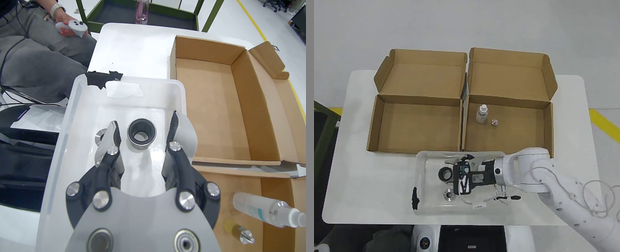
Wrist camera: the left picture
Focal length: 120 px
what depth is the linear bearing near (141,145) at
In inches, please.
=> 7.7 inches
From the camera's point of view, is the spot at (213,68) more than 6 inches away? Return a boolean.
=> True
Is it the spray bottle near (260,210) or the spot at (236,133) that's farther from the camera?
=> The spot at (236,133)
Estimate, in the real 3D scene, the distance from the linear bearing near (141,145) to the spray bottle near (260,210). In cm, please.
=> 22.5 centimetres
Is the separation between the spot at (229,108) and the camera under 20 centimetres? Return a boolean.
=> False
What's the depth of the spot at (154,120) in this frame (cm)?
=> 28.7 centimetres
